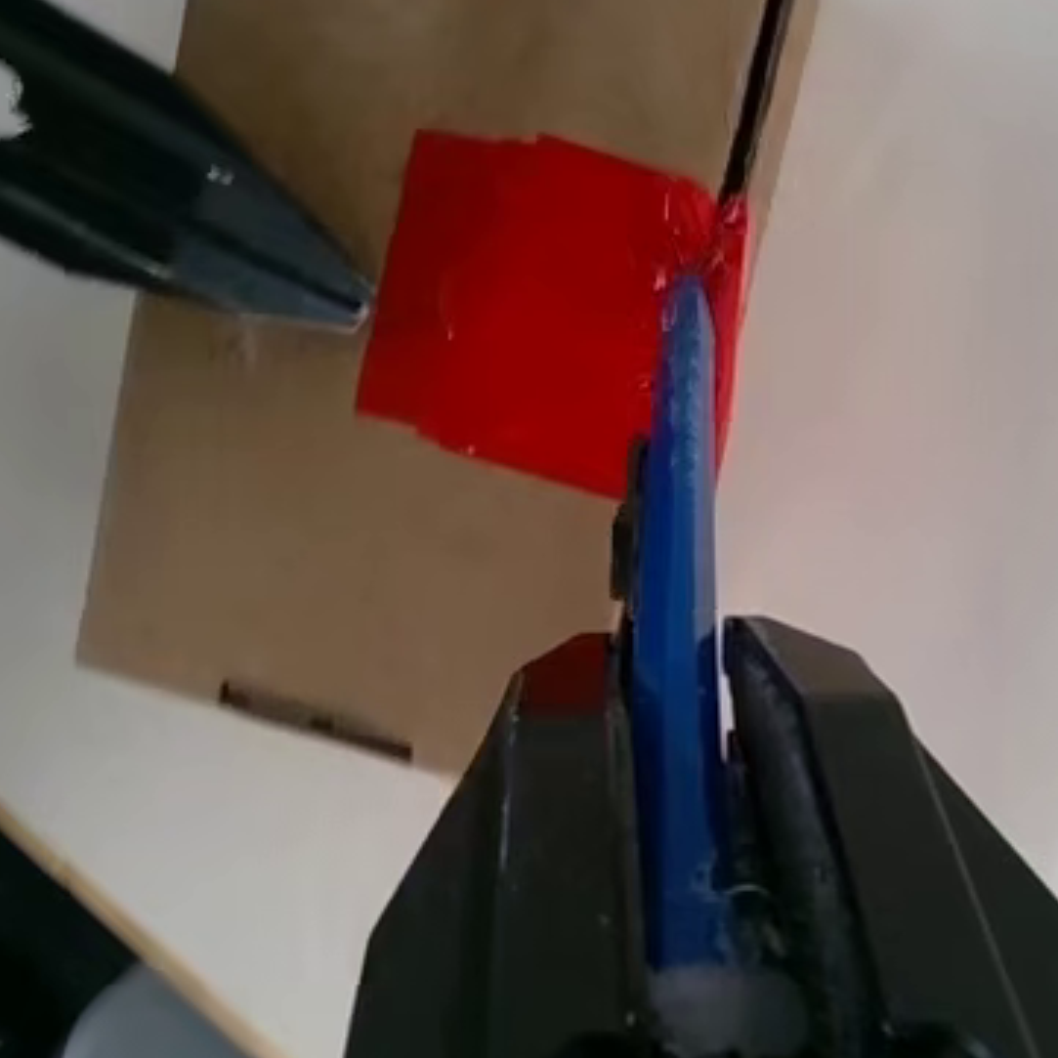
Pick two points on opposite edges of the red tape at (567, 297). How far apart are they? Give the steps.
Physical size ≈ 3.8 cm
Edges: (529, 469), (599, 154)
Size in pixels = √((599 − 529)² + (469 − 154)²) = 323 px
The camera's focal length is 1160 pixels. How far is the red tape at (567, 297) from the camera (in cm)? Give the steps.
Distance = focal length × physical size ÷ size in pixels = 1160 × 3.8 ÷ 323 = 13.6 cm
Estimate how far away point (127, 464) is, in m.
0.154
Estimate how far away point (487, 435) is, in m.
0.144
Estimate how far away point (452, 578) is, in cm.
14.5
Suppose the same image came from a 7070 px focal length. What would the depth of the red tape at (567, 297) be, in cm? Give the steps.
Distance = focal length × physical size ÷ size in pixels = 7070 × 3.8 ÷ 323 = 83.2 cm
